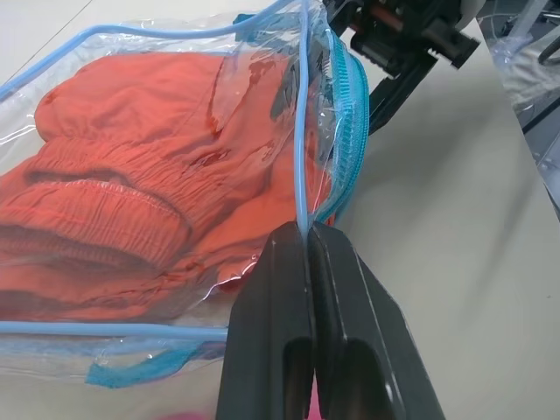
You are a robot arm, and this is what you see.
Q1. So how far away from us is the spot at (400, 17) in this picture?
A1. Approximately 17.3 cm.

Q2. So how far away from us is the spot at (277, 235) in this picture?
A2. Approximately 8.1 cm.

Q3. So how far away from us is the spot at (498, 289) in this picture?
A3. Approximately 18.4 cm.

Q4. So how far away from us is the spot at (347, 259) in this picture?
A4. Approximately 7.2 cm.

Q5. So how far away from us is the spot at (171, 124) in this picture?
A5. Approximately 20.2 cm.

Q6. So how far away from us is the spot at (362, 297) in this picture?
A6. Approximately 6.4 cm.

